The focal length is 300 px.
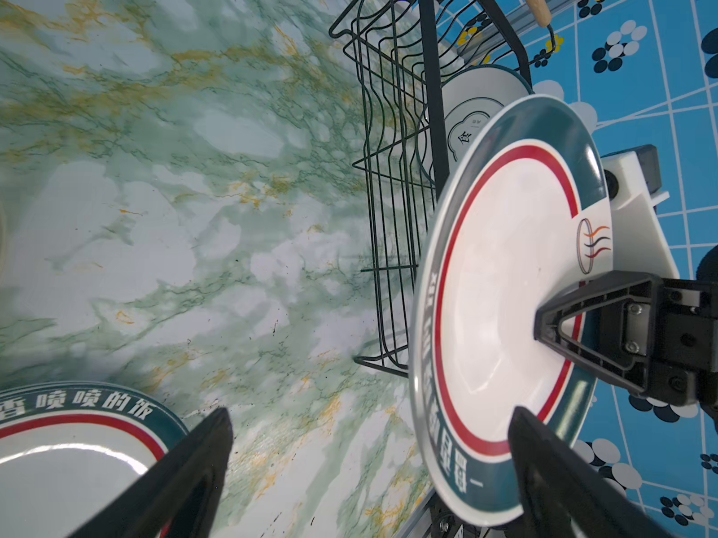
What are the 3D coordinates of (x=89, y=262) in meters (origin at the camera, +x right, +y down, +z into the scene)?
(-0.183, -0.005, 0.208)

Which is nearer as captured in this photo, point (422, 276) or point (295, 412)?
point (422, 276)

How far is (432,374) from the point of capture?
115 millimetres

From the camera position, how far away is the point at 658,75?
1.628ft

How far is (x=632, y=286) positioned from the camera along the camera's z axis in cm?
18.1

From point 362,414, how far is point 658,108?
0.69 m

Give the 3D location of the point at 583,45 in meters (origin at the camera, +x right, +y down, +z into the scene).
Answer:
(0.443, -0.413, 0.563)

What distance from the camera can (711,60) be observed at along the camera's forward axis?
0.45 meters

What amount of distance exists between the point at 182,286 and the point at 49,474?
125 millimetres

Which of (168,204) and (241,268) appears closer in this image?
(168,204)

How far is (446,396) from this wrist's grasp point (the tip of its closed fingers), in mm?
48

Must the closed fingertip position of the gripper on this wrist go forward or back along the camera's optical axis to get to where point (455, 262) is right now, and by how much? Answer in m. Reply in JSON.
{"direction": "forward", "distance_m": 0.035}

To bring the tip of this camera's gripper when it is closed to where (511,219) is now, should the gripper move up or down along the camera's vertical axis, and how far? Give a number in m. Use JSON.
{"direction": "up", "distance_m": 0.070}

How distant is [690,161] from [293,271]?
2.199 ft

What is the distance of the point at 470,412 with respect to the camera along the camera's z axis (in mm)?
146

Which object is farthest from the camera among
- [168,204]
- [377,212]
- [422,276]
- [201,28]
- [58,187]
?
[377,212]

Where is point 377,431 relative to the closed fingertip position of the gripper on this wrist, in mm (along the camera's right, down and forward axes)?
(22, 146, 292)

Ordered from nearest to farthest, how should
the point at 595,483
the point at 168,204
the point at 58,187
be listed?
the point at 595,483 < the point at 58,187 < the point at 168,204

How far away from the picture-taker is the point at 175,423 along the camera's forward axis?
21.9 cm

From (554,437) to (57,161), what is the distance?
297mm

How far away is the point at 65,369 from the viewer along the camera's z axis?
0.651 feet

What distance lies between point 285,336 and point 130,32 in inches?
10.66

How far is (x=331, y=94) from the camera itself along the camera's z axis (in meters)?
0.38

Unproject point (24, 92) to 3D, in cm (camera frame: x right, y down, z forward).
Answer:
(-21.2, -10.5, 19.0)

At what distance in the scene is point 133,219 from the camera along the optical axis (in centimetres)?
22.6

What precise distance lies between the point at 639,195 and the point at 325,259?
27.4 centimetres

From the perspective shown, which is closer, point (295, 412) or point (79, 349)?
point (79, 349)
